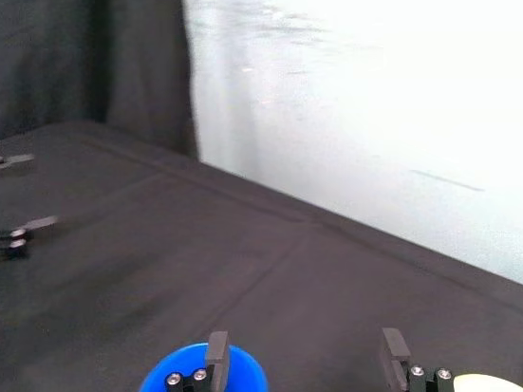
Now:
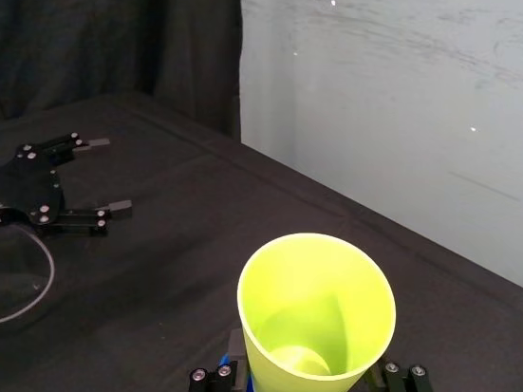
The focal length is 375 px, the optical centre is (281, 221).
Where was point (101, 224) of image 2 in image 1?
[15, 245]
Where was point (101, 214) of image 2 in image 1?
[16, 234]
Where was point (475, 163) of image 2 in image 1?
[435, 158]
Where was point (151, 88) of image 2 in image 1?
[103, 117]
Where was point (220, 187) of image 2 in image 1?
[172, 204]
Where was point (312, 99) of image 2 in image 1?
[269, 113]
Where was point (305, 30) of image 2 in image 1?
[253, 46]
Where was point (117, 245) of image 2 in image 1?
[55, 273]
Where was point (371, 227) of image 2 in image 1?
[332, 228]
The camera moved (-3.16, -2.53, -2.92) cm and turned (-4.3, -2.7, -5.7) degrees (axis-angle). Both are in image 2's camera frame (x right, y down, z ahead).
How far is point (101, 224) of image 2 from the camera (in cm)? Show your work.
In image 1: (15, 245)
Lens distortion: small
Corrected for the turn = (15, 245) rotated by (4.3, 2.7, 5.7) degrees = (41, 192)
Parallax in x = 41 − 101 = -60 px
Pixels from centre = 41 − 281 = -240 px
Depth = (focal length × move right − pixels from centre × move ahead) ÷ parallax = (375 × (-3.16) − (-240) × (-2.92)) ÷ (-60) = (-1185 − 700.8) ÷ (-60) = -1885.8 ÷ (-60) = 31.4 cm
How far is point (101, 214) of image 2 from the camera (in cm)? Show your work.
In image 1: (16, 234)
Lens distortion: small
Corrected for the turn = (16, 234) rotated by (4.3, 2.7, 5.7) degrees = (42, 181)
Parallax in x = 42 − 101 = -59 px
Pixels from centre = 42 − 281 = -239 px
Depth = (focal length × move right − pixels from centre × move ahead) ÷ parallax = (375 × (-3.16) − (-239) × (-2.92)) ÷ (-59) = (-1185 − 697.88) ÷ (-59) = -1882.88 ÷ (-59) = 31.9 cm
